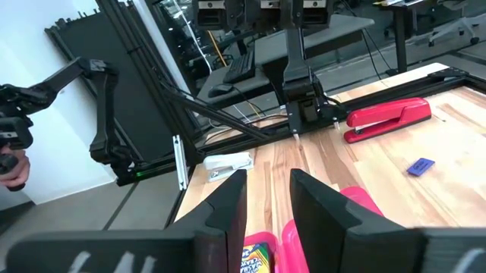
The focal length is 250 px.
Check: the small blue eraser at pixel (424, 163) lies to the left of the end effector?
no
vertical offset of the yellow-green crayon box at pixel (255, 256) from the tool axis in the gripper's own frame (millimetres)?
Move 232 mm down.
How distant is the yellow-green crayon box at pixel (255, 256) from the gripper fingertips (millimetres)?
Approximately 290 mm.
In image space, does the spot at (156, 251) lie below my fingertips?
Yes.
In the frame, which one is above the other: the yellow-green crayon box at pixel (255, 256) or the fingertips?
In the frame, the fingertips are above the yellow-green crayon box at pixel (255, 256).
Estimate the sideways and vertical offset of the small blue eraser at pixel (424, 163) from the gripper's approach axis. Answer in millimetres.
Go 292 mm right and 136 mm down.
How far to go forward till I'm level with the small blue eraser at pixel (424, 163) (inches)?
11.1 in or so.
